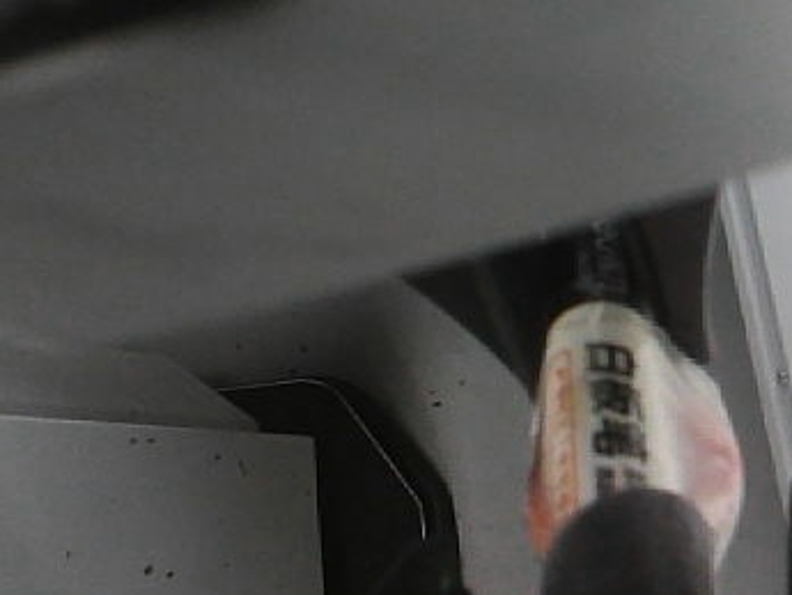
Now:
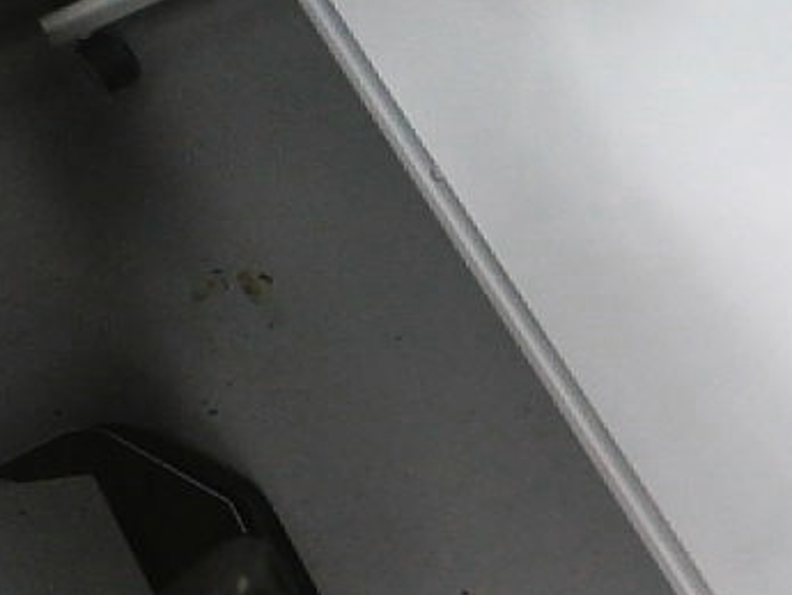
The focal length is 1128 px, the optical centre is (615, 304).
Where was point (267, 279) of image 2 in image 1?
hidden
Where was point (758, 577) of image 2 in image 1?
out of view
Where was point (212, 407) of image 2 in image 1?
[438, 398]
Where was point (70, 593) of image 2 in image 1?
[251, 563]
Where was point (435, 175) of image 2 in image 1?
out of view
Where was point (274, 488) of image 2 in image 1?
[464, 500]
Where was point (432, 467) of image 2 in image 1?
hidden
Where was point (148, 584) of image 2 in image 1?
[320, 566]
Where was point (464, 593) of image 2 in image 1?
out of view
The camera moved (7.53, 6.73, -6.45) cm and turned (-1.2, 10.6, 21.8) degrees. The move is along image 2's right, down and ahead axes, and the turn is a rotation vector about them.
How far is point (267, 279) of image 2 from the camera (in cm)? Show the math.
In image 1: hidden, so can't triangulate
Estimated depth ≈ 122.5 cm
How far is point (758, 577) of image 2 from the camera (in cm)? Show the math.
In image 1: out of view, so can't triangulate
Estimated depth ≈ 44.4 cm
